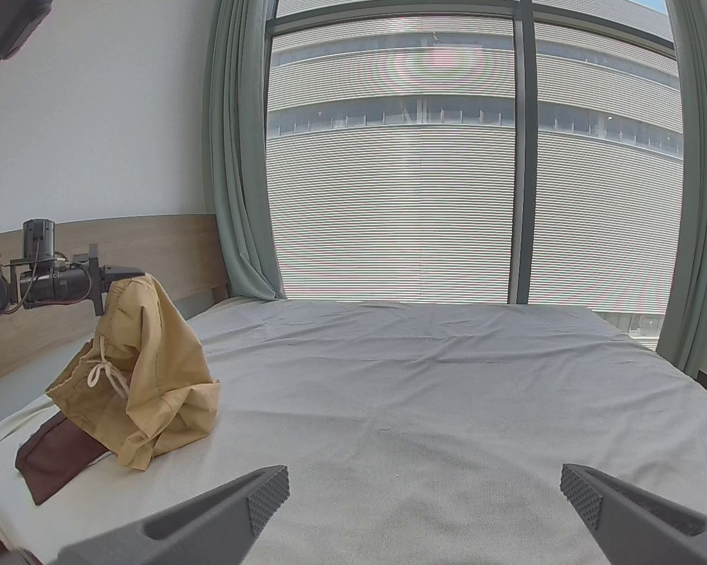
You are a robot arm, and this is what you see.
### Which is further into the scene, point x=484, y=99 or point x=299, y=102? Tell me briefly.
Point x=299, y=102, I'd say.

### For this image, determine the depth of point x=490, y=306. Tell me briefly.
About 1.29 m.

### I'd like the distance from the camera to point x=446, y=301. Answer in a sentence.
The camera is 1.53 m from point x=446, y=301.

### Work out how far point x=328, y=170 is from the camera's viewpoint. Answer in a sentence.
The depth is 1.56 m.

